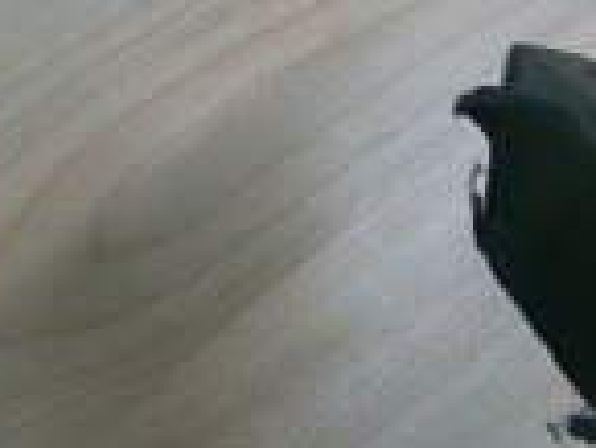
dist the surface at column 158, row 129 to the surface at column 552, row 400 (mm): 74
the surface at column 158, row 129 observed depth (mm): 131
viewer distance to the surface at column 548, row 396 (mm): 147
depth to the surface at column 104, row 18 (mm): 129
